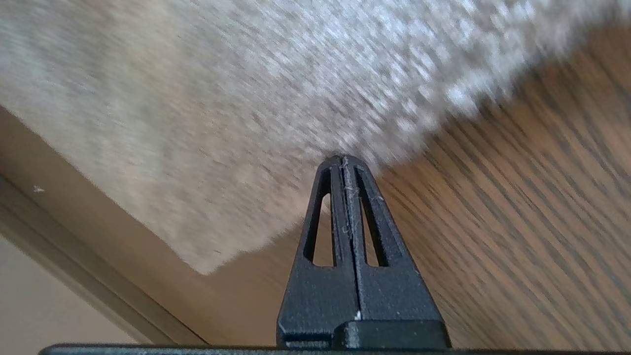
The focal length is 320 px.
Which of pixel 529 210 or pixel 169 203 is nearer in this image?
pixel 529 210

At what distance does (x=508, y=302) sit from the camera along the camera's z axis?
0.14 meters

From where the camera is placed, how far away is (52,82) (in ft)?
0.66

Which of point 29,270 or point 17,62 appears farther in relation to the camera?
point 29,270

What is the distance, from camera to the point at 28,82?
218mm

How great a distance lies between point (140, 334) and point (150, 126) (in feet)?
1.99

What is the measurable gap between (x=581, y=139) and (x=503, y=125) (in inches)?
0.77

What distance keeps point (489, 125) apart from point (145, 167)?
0.20 m

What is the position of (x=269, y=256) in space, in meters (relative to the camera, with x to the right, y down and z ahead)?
(-0.036, 0.058, 0.244)

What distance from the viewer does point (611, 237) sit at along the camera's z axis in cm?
10.0

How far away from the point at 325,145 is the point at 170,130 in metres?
0.09

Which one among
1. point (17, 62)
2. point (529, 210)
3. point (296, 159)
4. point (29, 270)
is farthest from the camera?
point (29, 270)

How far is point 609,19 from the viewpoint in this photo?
6.9cm

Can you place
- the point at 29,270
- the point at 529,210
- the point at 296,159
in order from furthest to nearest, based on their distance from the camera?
the point at 29,270, the point at 296,159, the point at 529,210

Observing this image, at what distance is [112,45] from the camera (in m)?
0.15

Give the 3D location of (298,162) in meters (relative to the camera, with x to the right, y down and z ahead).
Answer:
(-0.008, -0.008, 0.138)

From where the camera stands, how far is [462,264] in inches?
5.63

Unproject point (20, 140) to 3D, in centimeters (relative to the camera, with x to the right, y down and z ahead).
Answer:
(-35.8, -4.9, 38.3)

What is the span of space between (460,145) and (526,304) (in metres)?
0.09

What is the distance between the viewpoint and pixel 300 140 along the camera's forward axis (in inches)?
5.05

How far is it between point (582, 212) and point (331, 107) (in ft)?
0.29

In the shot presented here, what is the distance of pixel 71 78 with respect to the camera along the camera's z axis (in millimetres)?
185

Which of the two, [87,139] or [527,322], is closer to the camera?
[527,322]
